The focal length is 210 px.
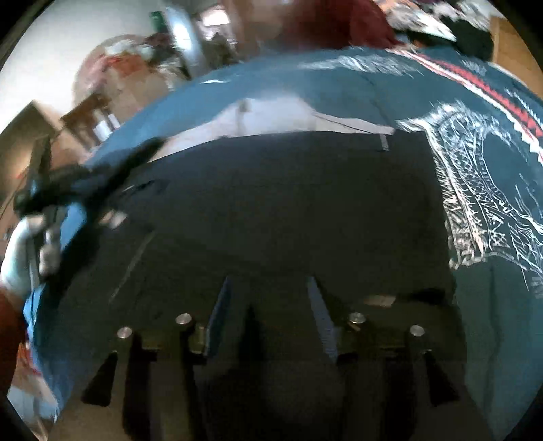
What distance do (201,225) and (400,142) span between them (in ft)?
0.879

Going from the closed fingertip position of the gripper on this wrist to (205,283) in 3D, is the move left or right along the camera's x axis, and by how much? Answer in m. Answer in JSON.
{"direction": "left", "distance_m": 0.056}

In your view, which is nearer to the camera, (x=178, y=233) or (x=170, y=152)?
(x=178, y=233)

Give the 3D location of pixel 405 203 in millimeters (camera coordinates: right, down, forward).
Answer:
(126, -22, 166)

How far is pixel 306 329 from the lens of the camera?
0.122 metres

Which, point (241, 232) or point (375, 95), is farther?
point (375, 95)

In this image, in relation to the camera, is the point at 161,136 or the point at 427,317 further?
the point at 161,136

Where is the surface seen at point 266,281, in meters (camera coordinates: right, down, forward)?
(-0.003, 0.041, 0.156)

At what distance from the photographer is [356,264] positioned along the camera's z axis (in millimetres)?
146

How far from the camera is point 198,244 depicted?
19.2 centimetres

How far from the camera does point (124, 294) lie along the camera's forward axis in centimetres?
17.7

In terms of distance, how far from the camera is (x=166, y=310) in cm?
15.9

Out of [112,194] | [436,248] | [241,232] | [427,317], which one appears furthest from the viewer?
[112,194]

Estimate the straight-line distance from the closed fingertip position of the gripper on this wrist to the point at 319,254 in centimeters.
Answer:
5.0

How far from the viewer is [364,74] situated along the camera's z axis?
0.399m

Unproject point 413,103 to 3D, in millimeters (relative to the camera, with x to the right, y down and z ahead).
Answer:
(249, -215, 252)

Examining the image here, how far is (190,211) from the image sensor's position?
0.220 metres

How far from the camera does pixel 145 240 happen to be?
0.701 feet

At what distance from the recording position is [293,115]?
309 millimetres

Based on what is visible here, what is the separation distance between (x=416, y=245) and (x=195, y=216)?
0.213 meters

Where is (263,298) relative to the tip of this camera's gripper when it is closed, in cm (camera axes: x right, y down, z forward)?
(-0.6, 1.6, 1.8)

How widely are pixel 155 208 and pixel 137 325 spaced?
5.82 inches

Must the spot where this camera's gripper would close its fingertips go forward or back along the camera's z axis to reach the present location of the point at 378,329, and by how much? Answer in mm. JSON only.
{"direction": "back", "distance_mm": 62}

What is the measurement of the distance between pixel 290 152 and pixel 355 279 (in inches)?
6.78

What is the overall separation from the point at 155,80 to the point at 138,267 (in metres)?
1.974

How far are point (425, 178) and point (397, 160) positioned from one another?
0.137ft

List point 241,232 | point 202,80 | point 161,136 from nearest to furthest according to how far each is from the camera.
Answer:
point 241,232 → point 161,136 → point 202,80
